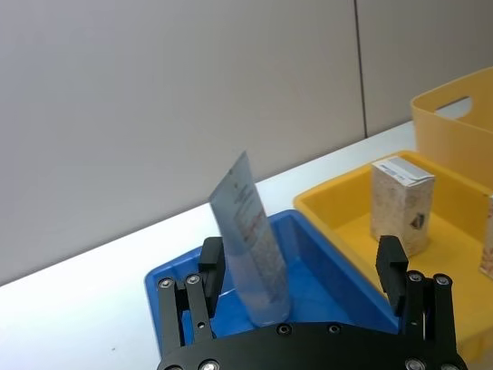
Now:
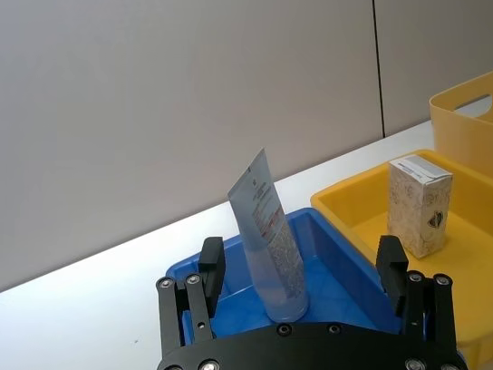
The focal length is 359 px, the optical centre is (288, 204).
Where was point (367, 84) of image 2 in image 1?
[349, 85]
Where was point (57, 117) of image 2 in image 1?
[28, 115]
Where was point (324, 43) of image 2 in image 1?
[307, 42]
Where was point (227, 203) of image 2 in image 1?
[207, 206]
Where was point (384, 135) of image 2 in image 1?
[366, 135]
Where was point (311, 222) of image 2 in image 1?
[294, 224]
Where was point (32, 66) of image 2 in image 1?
out of view
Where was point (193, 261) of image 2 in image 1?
[173, 265]
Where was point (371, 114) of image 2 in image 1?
[353, 115]
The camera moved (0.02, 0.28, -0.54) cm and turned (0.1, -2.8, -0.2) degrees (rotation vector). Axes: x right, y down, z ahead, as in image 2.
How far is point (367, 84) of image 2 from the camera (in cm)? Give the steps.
Match in image 1: (349, 85)
Lens distortion: small
Without the rotation = (349, 85) rotated by (-0.1, 2.8, 0.2) degrees = (368, 85)
Disparity in x = 368 - 367 = 1 px, too small to triangulate
Depth by eye ≈ 56.7 cm
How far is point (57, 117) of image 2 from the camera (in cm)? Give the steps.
Match in image 1: (28, 115)
Lens distortion: small
Without the rotation = (28, 115) rotated by (-0.1, 2.8, 0.2) degrees = (54, 118)
Disparity in x = 54 - 57 = -3 px, too small to triangulate
Depth by eye ≈ 41.2 cm
